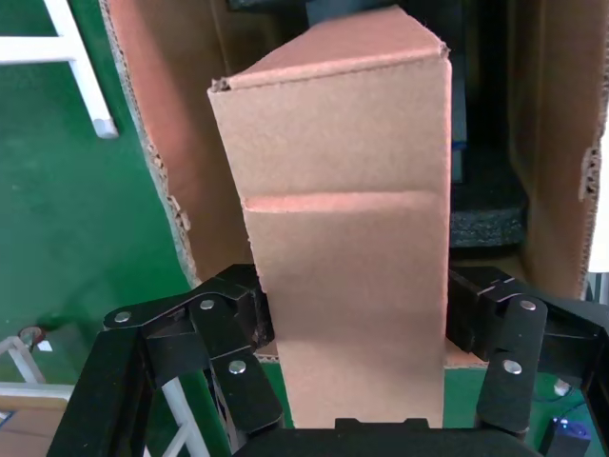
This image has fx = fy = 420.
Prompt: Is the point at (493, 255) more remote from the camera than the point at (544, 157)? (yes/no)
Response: Yes.

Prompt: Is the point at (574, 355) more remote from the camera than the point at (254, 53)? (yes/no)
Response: No.

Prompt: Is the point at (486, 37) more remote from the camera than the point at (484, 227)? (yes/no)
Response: Yes.

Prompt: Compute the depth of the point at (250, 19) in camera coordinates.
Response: 0.453 meters.

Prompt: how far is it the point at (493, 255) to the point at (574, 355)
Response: 0.383 meters.

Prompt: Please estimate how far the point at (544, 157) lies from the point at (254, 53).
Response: 0.314 meters.

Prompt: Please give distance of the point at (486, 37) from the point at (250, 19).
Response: 0.284 meters.

